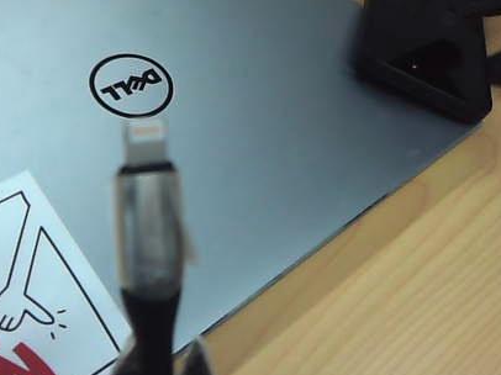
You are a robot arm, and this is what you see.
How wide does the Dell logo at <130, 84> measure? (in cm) 3.9
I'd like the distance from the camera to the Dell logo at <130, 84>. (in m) 0.271
